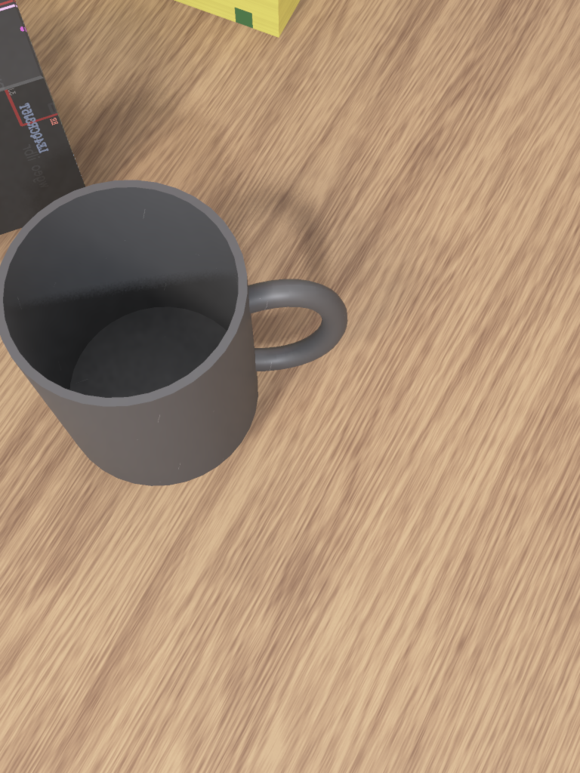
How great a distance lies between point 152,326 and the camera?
40.2 cm

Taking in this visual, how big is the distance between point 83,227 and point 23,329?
44 mm

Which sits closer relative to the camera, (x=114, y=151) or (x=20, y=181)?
(x=20, y=181)

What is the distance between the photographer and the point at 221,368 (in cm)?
30.2

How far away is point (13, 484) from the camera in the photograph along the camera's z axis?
38.1cm

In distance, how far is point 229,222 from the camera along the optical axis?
426 mm

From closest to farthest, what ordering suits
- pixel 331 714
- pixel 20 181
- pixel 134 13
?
pixel 331 714 < pixel 20 181 < pixel 134 13

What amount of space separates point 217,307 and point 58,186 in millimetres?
95

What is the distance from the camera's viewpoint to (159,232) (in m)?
0.344

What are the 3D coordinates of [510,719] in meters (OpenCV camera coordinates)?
(0.084, 0.128, 0.347)

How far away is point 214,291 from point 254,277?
1.88 inches

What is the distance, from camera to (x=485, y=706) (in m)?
0.349

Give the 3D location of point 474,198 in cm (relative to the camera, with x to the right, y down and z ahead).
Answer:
(8.8, -8.9, 43.0)

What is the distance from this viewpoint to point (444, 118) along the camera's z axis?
44.6 centimetres

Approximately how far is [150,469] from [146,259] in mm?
84

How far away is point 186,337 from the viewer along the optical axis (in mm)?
400

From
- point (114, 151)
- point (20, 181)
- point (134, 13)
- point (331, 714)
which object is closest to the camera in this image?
point (331, 714)

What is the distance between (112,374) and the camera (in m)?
0.394

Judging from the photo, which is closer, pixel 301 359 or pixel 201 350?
pixel 301 359

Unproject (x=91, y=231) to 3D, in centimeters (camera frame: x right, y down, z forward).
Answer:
(-7.4, -5.8, 33.7)

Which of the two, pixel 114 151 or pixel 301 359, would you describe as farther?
pixel 114 151

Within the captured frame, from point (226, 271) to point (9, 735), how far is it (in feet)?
0.641

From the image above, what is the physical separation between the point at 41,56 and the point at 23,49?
0.120m
